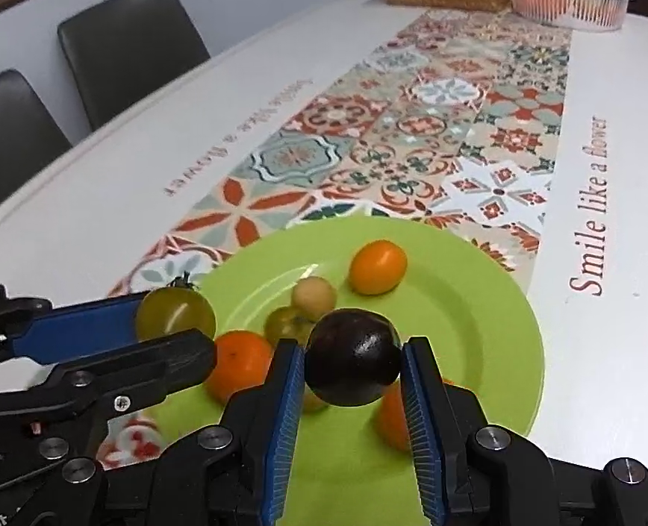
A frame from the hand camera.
Can you tell how far the surface at x=243, y=83 is from the camera? 62.4 cm.
what's the real distance the surface at x=243, y=83 to the surface at x=297, y=122 18.3 cm.
Could you work out the distance between the surface at x=356, y=48 and the surface at x=91, y=171? 44.0 cm.
So how far is the surface at x=466, y=371 from the surface at x=27, y=437? 21.4 cm.
